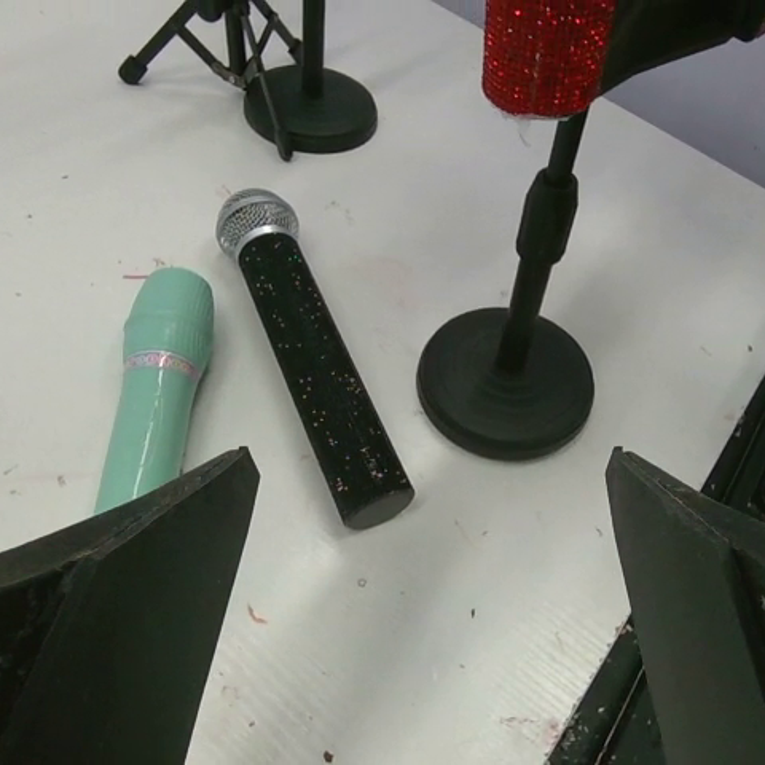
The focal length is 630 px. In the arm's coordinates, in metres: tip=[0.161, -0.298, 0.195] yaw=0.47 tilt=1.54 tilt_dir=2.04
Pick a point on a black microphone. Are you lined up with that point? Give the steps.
Black microphone: at (255, 230)
Where the gripper would land if it went straight down: (366, 667)
Gap right in the picture ≈ -0.093 m
Gap up in the picture ≈ 0.232 m
Picture right, in the arm's axes = (cos(yaw), sin(yaw)) = (cos(0.47), sin(0.47)) = (0.892, 0.453)
Picture up, in the arm's axes = (-sin(yaw), cos(yaw)) = (-0.453, 0.892)
Move = gap right × picture right + gap up × picture up = -0.093 × (0.892, 0.453) + 0.232 × (-0.453, 0.892) = (-0.188, 0.165) m
Goal = tip + move = (0.161, -0.298) + (-0.188, 0.165) = (-0.027, -0.133) m
Distance to move = √((-0.188)² + 0.165²) = 0.250 m
Lined up (within 0.02 m)? 0.250 ≥ 0.02, so no
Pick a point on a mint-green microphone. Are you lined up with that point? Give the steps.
Mint-green microphone: at (168, 330)
Where the gripper would land if it went straight down: (366, 667)
Gap right in the picture ≈ -0.121 m
Gap up in the picture ≈ 0.148 m
Picture right, in the arm's axes = (cos(yaw), sin(yaw)) = (cos(0.47), sin(0.47)) = (0.892, 0.453)
Picture up, in the arm's axes = (-sin(yaw), cos(yaw)) = (-0.453, 0.892)
Move = gap right × picture right + gap up × picture up = -0.121 × (0.892, 0.453) + 0.148 × (-0.453, 0.892) = (-0.175, 0.077) m
Goal = tip + move = (0.161, -0.298) + (-0.175, 0.077) = (-0.014, -0.221) m
Distance to move = √((-0.175)² + 0.077²) = 0.191 m
Lined up (within 0.02 m)? 0.191 ≥ 0.02, so no
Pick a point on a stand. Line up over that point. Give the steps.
Stand: at (504, 378)
Where the gripper would land if it went straight down: (366, 667)
Gap right in the picture ≈ 0.067 m
Gap up in the picture ≈ 0.165 m
Picture right, in the arm's axes = (cos(yaw), sin(yaw)) = (cos(0.47), sin(0.47)) = (0.892, 0.453)
Picture up, in the arm's axes = (-sin(yaw), cos(yaw)) = (-0.453, 0.892)
Move = gap right × picture right + gap up × picture up = 0.067 × (0.892, 0.453) + 0.165 × (-0.453, 0.892) = (-0.015, 0.178) m
Goal = tip + move = (0.161, -0.298) + (-0.015, 0.178) = (0.146, -0.120) m
Distance to move = √((-0.015)² + 0.178²) = 0.179 m
Lined up to begin with (within 0.02 m)? 0.179 ≥ 0.02, so no
